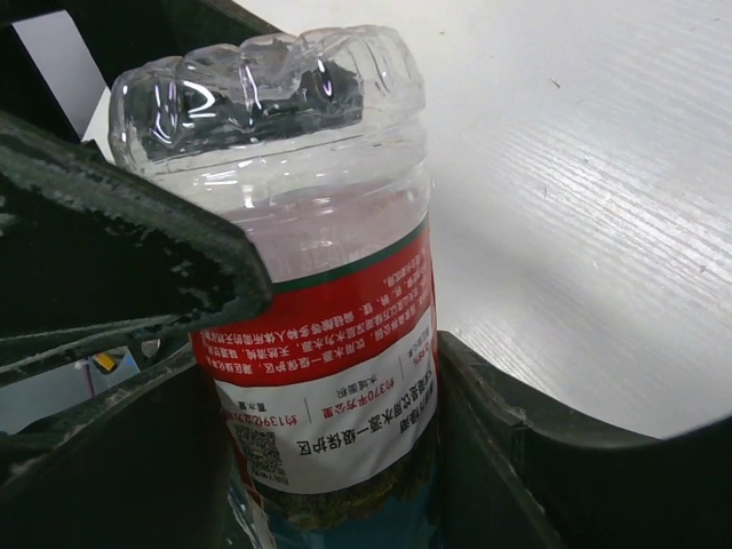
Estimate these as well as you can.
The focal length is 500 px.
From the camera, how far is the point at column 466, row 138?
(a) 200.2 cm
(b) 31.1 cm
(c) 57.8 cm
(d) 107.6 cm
(b)
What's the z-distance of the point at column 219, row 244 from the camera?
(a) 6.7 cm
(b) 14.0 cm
(a)
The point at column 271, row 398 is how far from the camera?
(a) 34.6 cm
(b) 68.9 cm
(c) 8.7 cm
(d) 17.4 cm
(c)
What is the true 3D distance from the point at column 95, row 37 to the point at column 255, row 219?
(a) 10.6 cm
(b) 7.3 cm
(a)
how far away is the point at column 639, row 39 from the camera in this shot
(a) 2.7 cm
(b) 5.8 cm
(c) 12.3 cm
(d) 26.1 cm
(d)
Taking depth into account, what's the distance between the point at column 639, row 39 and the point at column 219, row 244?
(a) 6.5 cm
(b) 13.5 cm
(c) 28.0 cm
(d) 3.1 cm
(c)
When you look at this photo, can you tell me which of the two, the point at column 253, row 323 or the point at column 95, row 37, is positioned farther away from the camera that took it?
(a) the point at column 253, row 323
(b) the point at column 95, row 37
(b)
